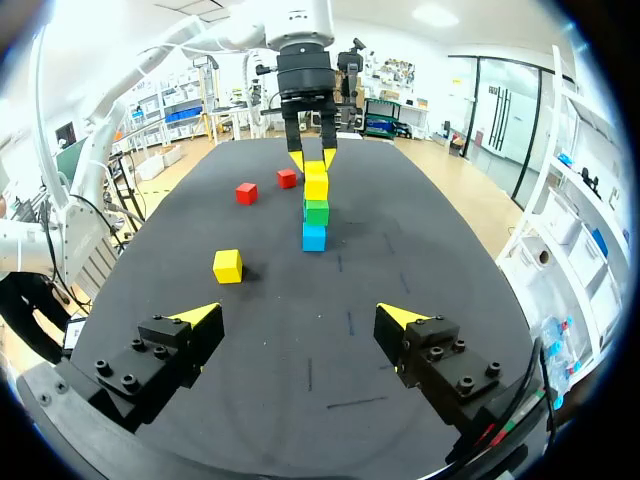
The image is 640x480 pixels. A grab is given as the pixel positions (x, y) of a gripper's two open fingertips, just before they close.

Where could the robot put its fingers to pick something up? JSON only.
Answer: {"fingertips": [[230, 200], [265, 194]]}

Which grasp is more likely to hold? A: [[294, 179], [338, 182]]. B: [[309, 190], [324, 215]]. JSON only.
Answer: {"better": "A", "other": "finger_hits_object"}

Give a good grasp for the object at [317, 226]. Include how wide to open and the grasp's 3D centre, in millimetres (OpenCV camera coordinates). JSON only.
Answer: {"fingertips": [[297, 194], [333, 195]], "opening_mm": 52, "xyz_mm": [13, -54, 298]}

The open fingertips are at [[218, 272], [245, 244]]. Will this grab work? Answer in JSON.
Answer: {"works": false, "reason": "finger_hits_object"}

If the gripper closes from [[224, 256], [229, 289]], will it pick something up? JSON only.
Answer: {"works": true}

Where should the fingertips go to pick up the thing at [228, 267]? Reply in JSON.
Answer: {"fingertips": [[212, 272], [250, 270]]}

